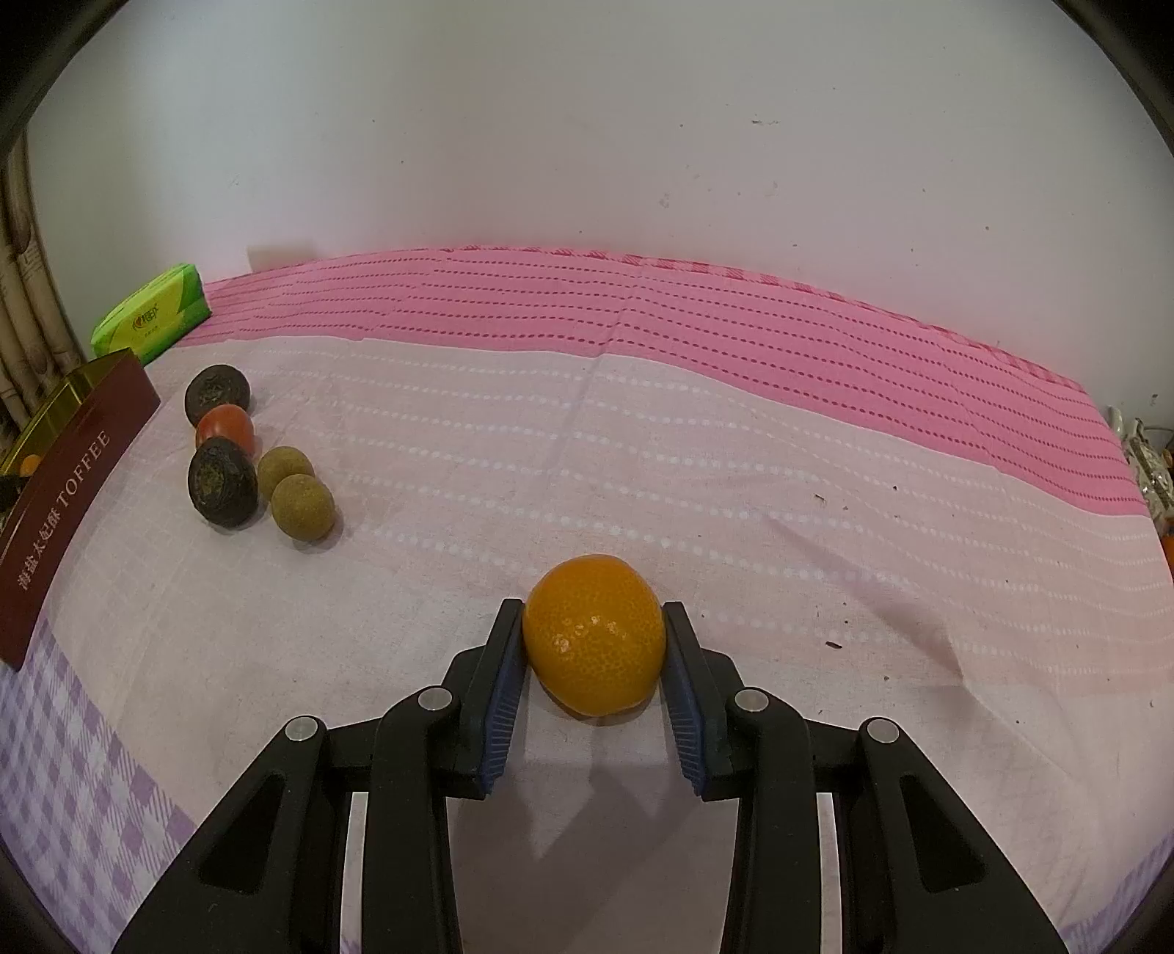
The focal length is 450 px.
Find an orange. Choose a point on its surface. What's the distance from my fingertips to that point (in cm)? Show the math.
Where the fingertips would meet: at (592, 621), depth ~ 12.9 cm
Orange: at (595, 639), depth ~ 9.9 cm
Ahead = object depth - fingertip depth = 9.9 - 12.9 = -3.0 cm
Right of the fingertips ~ 0.0 cm
Down from the fingertips ~ -0.4 cm
Straight-line distance = sqrt(ahead**2 + right**2 + down**2) = sqrt((-3.0)**2 + 0.0**2 + (-0.4)**2) = 3.0 cm
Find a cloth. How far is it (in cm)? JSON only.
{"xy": [734, 478], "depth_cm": 16.5}
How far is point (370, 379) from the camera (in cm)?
20.9
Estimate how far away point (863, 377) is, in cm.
21.6
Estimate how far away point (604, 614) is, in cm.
10.2
